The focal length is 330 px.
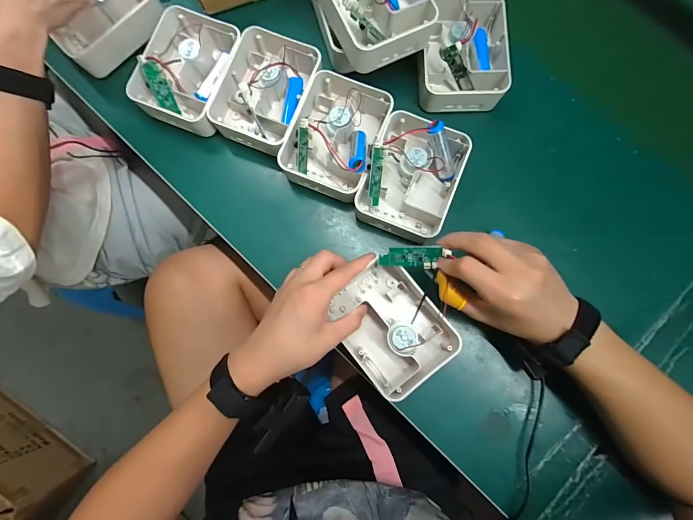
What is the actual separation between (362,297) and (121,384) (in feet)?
3.492

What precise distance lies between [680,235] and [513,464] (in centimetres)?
36.9

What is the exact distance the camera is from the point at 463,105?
407 mm

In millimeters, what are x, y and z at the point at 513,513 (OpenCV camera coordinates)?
(177, 267, 353)

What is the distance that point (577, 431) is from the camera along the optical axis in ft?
1.198

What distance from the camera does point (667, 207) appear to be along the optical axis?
471 mm

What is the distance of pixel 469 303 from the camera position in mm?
314

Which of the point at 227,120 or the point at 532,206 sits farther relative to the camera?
the point at 532,206

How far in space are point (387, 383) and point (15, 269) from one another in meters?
0.397

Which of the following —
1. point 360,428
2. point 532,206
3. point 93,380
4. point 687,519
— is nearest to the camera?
point 687,519

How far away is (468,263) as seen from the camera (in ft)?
0.930

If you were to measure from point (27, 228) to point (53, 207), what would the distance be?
199mm

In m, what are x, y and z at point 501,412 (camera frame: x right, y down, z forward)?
(0.174, 0.170, 0.375)

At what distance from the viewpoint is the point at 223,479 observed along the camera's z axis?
1.428 feet

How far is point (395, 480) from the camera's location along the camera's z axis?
1.446 feet

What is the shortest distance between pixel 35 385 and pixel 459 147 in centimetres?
131.8

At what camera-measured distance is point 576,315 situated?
0.301 m

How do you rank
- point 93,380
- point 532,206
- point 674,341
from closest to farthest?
point 674,341 < point 532,206 < point 93,380

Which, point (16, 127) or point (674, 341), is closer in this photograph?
point (16, 127)

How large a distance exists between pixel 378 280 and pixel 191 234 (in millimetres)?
437

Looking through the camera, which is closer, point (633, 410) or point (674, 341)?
point (633, 410)

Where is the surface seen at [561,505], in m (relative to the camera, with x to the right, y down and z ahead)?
(0.227, 0.259, 0.352)

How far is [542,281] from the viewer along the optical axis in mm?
273
